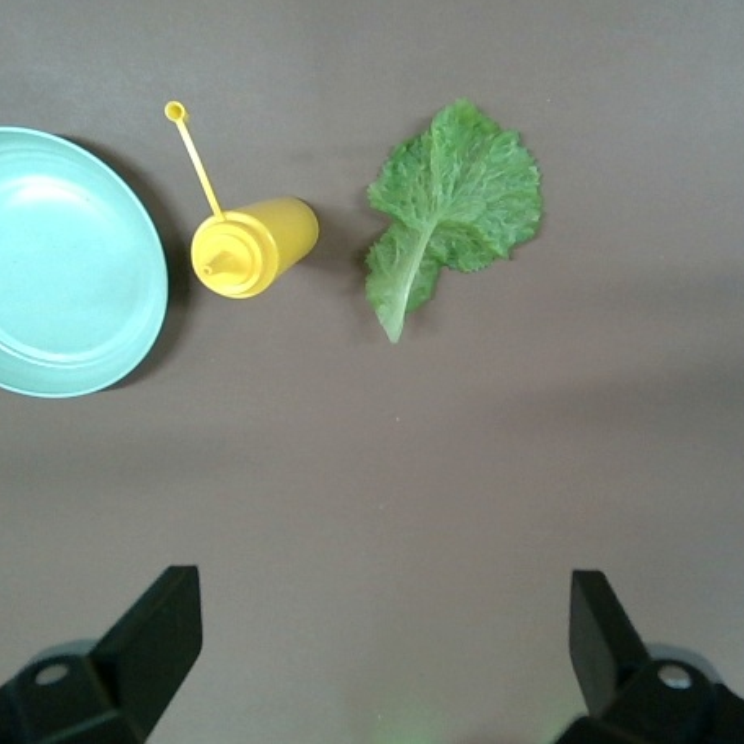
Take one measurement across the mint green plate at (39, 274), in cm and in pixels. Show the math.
Real span ≈ 19.5 cm
Opposite edges: (37, 132), (37, 395)
Apparent span = 395 − 132 = 263 px
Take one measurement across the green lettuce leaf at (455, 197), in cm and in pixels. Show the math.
Real span ≈ 13.9 cm
Opposite edges: (368, 263), (523, 147)
Apparent span = √((523 − 368)² + (263 − 147)²) = 194 px
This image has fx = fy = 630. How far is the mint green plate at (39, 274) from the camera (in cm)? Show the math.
Distance from the camera = focal length × real span / apparent span = 630 × 19.5 / 263 = 46.7 cm
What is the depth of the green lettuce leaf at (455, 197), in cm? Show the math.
Distance from the camera = focal length × real span / apparent span = 630 × 13.9 / 194 = 45.1 cm
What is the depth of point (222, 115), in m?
0.45
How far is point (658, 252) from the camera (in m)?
0.48
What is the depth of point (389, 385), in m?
0.51
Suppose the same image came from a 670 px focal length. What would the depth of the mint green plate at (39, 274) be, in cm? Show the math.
Distance from the camera = focal length × real span / apparent span = 670 × 19.5 / 263 = 49.7 cm
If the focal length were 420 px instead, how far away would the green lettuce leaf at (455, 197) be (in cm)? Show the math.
Distance from the camera = focal length × real span / apparent span = 420 × 13.9 / 194 = 30.1 cm
